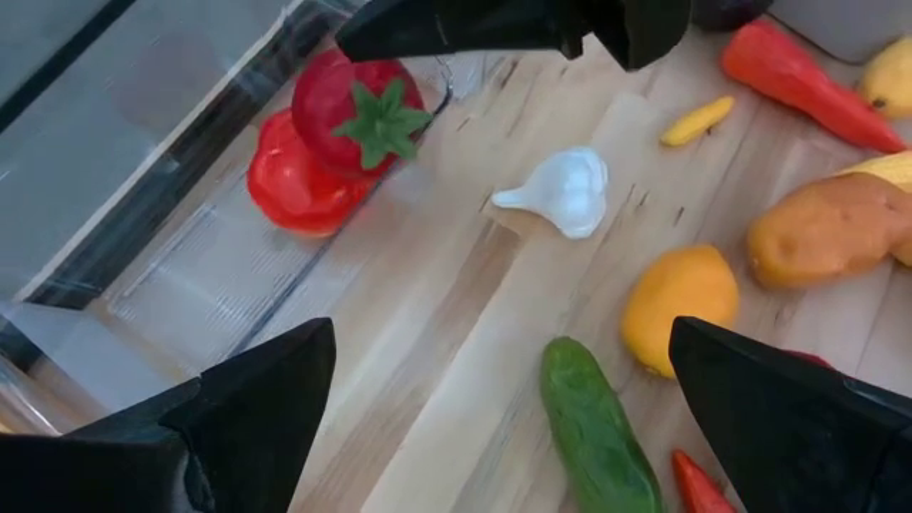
Going by the picture alone, is the red pepper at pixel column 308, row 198 up or down from the red fruit at pixel column 359, row 114? One word. Answer: down
If you start at the red pepper and move toward the red tomato at pixel column 324, row 109 in the picture, do you go down or up? Answer: up
Should the robot move its gripper left or right to get away from the red pepper? Answer: right
Toward which side of the photo does the red tomato at pixel column 324, row 109 have to be moved to sit in line with the gripper? Answer: right
In the camera image, which side of the hand is the red fruit at pixel column 359, row 114 on: right or left? Answer: left
